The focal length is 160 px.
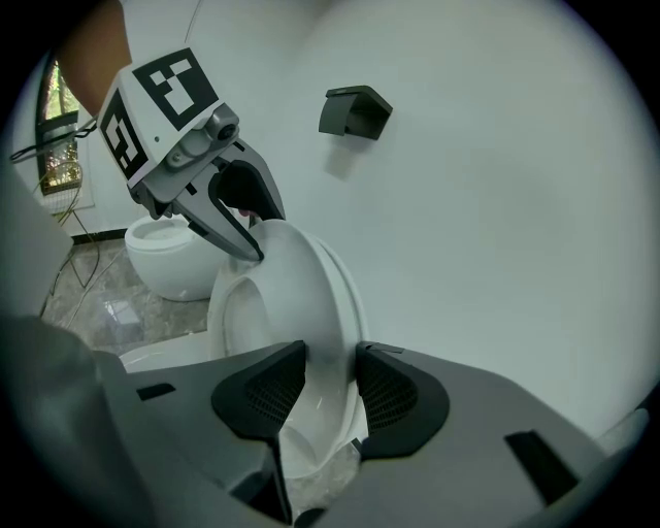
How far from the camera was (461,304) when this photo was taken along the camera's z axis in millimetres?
246

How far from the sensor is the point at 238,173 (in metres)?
0.13

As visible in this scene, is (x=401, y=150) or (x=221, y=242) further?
(x=401, y=150)

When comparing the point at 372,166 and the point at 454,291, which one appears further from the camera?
the point at 372,166

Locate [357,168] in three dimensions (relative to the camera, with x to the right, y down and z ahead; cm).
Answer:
(7.1, -28.0, 39.7)

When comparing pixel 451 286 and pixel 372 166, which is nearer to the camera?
pixel 451 286

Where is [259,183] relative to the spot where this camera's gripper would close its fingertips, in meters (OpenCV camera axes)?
(-0.071, -0.142, 0.038)

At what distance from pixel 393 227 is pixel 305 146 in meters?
0.55

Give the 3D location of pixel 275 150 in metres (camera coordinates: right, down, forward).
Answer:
(-0.347, -0.719, 0.793)

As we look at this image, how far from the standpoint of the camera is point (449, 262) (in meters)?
0.26

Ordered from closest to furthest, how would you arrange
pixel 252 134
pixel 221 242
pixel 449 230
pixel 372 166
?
pixel 221 242 < pixel 449 230 < pixel 372 166 < pixel 252 134

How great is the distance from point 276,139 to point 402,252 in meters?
1.02

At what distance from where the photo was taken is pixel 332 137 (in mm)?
449

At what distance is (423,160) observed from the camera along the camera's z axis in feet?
0.86

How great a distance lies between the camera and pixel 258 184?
0.14m

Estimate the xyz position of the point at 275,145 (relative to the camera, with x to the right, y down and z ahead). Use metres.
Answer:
(-0.353, -0.758, 0.798)

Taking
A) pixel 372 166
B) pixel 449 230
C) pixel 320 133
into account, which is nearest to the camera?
pixel 449 230

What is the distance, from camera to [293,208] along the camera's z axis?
26.73 inches

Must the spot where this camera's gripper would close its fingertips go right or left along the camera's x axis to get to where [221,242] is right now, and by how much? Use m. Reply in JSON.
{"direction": "left", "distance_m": 0.093}

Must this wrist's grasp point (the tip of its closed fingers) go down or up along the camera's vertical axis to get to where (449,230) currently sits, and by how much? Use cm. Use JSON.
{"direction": "up", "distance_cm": 12.3}

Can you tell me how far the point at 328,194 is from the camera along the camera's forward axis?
0.50 meters

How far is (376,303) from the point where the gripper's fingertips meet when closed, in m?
0.32

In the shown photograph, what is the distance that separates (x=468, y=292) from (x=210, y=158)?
41.0 cm

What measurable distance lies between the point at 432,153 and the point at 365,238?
0.26 meters

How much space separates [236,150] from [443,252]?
35.7cm

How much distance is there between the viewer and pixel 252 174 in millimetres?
137

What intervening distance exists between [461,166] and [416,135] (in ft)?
0.42
